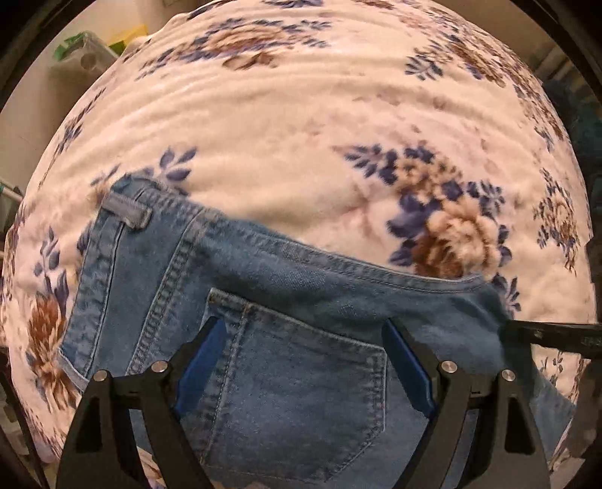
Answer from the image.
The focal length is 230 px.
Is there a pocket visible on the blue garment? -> Yes, a stitched pocket is visible on it.
Find the distance between the flowered blanket located at (301, 124) and the camera. -> 17.0cm
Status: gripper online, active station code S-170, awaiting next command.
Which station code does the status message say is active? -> The active station code is S-170.
What's the depth to the jeans located at (285, 339)? -> 13.5cm
Point (451, 380) is how far from the jeans located at (285, 339)? -> 9.9cm
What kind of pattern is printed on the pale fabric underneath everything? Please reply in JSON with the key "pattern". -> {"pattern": "floral"}
What distance separates the flowered blanket located at (301, 124) from point (335, 152)? -> 3.9cm
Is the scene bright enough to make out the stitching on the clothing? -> Yes, the light is good enough for the stitching lines to be seen clearly.
